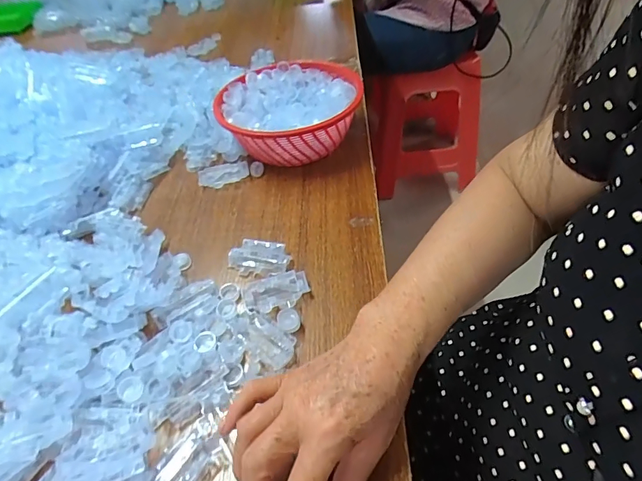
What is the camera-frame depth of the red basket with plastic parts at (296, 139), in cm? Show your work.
Edges: (213, 101), (361, 100)
Real span across the view ~ 21.3 cm
Apparent span = sqrt((361 - 213)**2 + (101 - 100)**2) = 148 px
Focal length ~ 420 px
Distance from the camera = focal length * real span / apparent span = 420 * 21.3 / 148 = 60.4 cm
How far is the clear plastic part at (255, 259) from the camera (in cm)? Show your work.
Edges: (227, 257), (291, 257)
Real span across the view ~ 7.1 cm
Apparent span = 291 - 227 = 64 px
Distance from the camera = focal length * real span / apparent span = 420 * 7.1 / 64 = 46.6 cm
